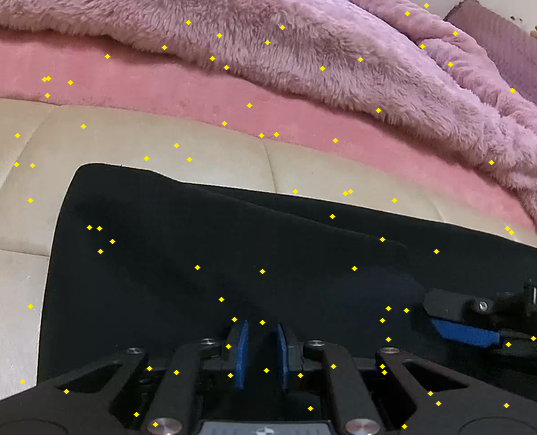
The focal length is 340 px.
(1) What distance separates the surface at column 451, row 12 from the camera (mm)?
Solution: 1841 mm.
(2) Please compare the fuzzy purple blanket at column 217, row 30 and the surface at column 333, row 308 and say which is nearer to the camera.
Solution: The surface at column 333, row 308.
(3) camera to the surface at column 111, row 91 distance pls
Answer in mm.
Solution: 270 mm.
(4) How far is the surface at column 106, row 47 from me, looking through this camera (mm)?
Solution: 277 mm.
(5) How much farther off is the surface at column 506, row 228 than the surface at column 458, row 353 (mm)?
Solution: 242 mm.
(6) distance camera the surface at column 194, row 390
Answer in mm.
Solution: 72 mm.
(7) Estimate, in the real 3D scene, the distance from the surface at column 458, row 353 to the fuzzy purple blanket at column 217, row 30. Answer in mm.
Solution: 344 mm.
